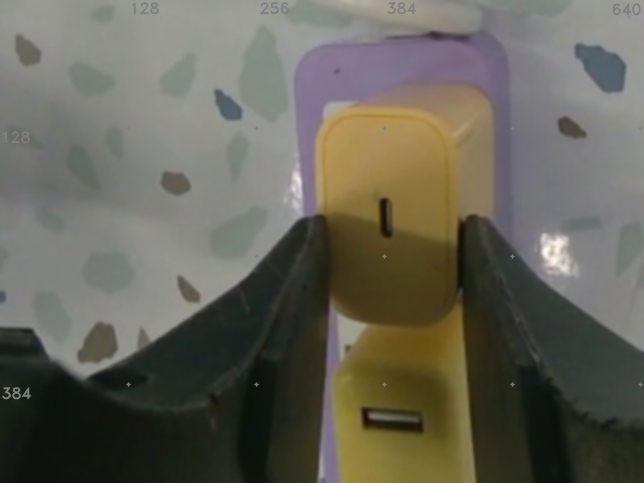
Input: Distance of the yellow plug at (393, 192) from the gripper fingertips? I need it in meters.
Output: The gap is 0.012 m.
